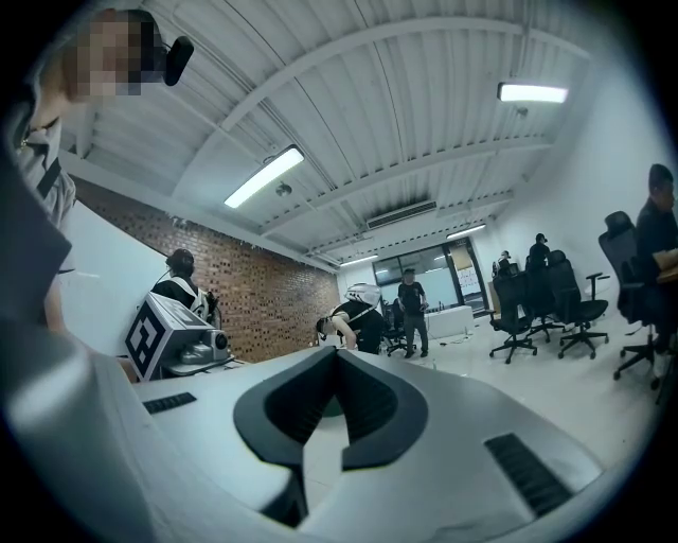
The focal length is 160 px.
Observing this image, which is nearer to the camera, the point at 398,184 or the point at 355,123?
the point at 355,123

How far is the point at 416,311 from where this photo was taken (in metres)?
2.561

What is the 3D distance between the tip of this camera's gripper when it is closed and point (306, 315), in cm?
377.9

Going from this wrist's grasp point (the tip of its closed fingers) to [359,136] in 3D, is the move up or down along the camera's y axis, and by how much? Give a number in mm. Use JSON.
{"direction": "up", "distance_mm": 1574}

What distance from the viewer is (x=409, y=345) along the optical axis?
2540mm

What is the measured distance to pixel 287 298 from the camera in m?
3.233

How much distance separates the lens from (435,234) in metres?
4.370

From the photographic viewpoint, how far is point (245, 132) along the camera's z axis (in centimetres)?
122.9

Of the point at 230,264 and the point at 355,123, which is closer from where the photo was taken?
the point at 355,123

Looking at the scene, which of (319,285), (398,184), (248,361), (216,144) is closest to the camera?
(216,144)

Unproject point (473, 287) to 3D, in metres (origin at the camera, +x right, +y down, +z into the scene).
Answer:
(4.260, 0.616, 3.974)

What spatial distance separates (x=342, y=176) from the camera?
213.0 cm

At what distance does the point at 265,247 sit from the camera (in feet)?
9.754

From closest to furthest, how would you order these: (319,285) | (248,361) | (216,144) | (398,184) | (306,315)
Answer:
(216,144) → (248,361) → (398,184) → (306,315) → (319,285)

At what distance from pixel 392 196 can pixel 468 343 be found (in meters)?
3.060

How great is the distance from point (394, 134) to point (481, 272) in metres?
4.724

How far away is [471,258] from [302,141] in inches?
214.08

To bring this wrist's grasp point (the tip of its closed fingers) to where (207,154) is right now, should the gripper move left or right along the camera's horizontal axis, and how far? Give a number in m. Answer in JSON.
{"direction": "left", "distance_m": 1.293}

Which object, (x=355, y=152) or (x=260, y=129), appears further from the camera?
(x=355, y=152)

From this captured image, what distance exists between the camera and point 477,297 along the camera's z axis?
3.900m

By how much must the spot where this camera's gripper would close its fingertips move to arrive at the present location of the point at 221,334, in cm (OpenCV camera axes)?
(-11.6, 2.1, 4.1)

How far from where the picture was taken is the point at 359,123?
1.371 meters

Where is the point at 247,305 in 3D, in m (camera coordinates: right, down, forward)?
(-1.375, 0.605, 2.320)

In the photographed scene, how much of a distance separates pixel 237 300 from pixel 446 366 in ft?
10.447

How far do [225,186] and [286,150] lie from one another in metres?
1.236

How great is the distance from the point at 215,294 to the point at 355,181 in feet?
8.413

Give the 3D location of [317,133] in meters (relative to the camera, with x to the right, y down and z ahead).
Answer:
(-0.182, -1.468, 1.433)
